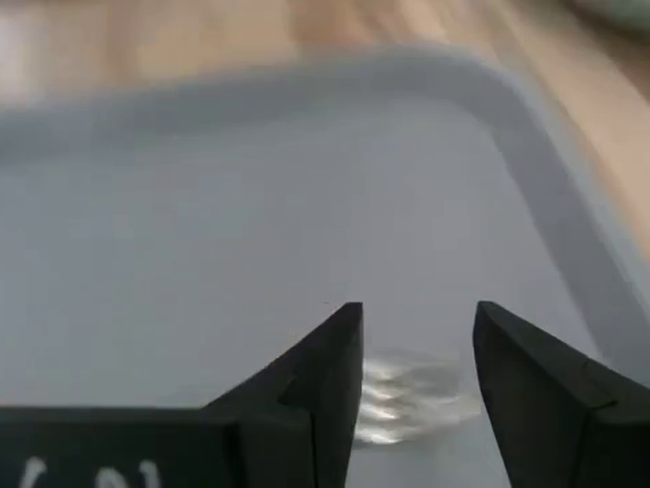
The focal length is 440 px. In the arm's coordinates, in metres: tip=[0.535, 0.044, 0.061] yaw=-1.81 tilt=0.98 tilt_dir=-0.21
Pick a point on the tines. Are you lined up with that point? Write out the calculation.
Tines: at (405, 393)
Going straight down, the gripper lands at: (414, 400)
Offset right in the image: about -0.004 m
Offset up in the image: about 0.002 m
Image right, in the arm's axes = (cos(yaw), sin(yaw)) = (cos(-1.81), sin(-1.81)) = (-0.237, -0.972)
Image up, in the arm's axes = (-sin(yaw), cos(yaw)) = (0.972, -0.237)
Move = offset right * image right + offset up * image up = -0.004 * (-0.237, -0.972) + 0.002 * (0.972, -0.237) = (0.003, 0.003) m
Goal = tip + move = (0.535, 0.044) + (0.003, 0.003) = (0.538, 0.047) m
Distance to move = sqrt(0.003^2 + 0.003^2) = 0.004 m
Lined up (within 0.02 m)? 0.004 < 0.02, so yes
